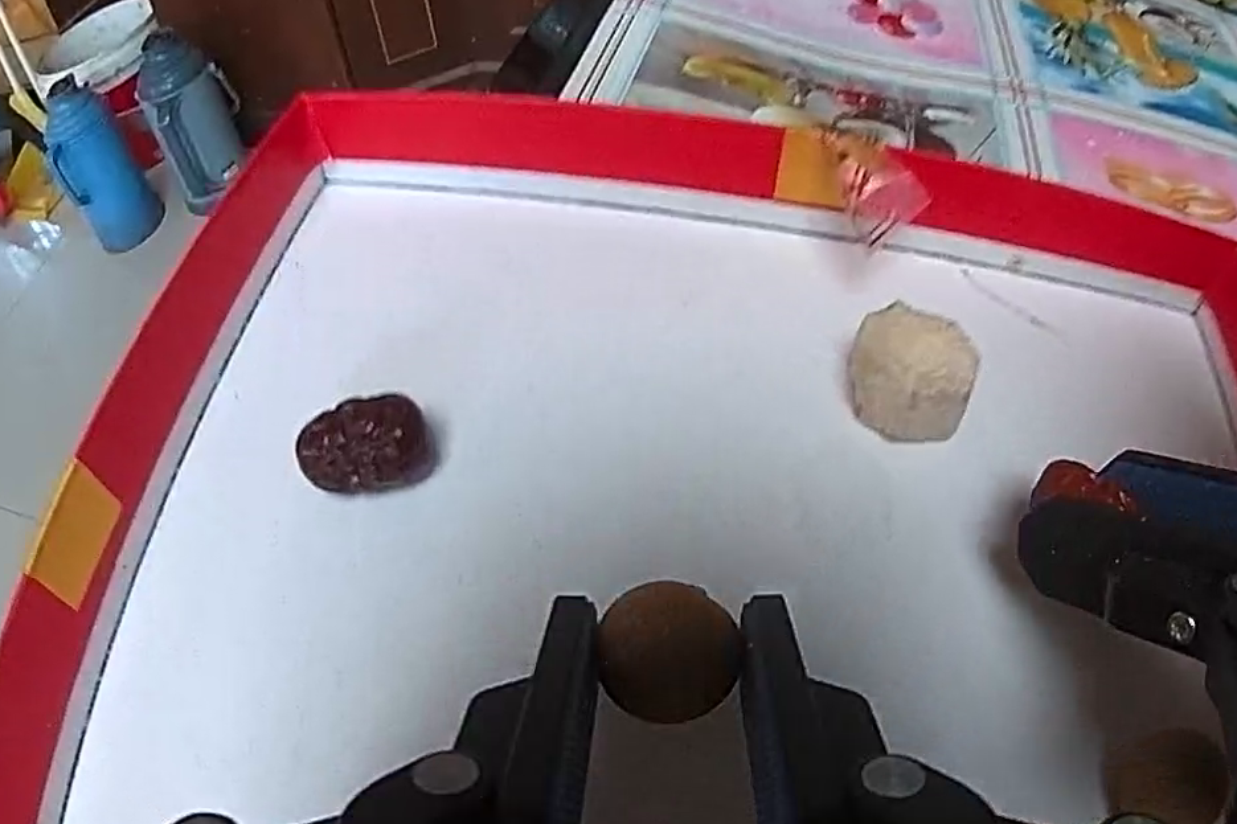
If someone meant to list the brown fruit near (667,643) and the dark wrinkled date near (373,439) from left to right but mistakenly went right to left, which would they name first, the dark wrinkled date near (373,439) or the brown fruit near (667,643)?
the brown fruit

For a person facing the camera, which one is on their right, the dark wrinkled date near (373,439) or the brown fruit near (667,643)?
the dark wrinkled date

